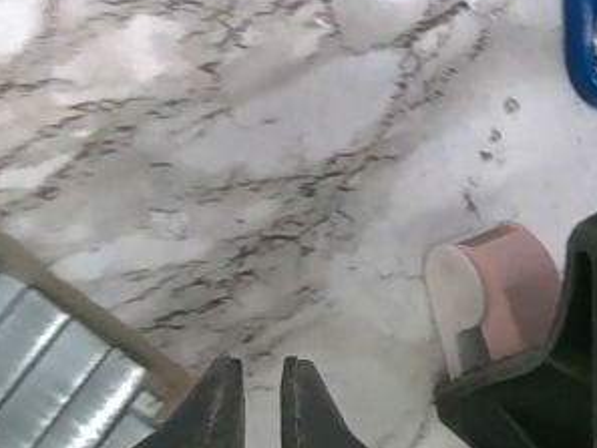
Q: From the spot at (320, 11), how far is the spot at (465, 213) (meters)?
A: Around 0.077 meters.
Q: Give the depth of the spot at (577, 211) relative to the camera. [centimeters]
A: Around 29.6 centimeters.
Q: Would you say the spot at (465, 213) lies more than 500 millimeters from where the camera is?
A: No.
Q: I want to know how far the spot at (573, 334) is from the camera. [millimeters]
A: Around 185 millimeters.
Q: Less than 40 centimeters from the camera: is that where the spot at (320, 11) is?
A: Yes.
